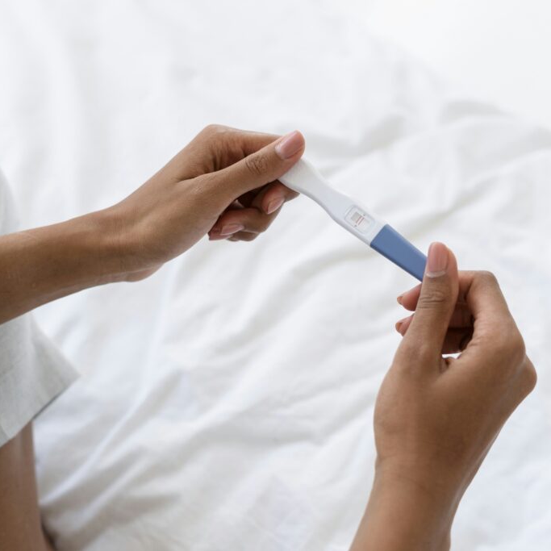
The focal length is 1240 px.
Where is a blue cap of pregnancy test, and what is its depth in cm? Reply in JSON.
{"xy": [399, 251], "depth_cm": 71.9}
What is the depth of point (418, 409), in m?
0.62
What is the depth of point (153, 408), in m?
0.82
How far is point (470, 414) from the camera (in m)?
0.62
